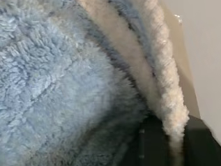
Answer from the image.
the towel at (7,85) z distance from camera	0.072 metres
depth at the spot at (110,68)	0.087 metres
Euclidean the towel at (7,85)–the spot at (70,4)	0.031 metres
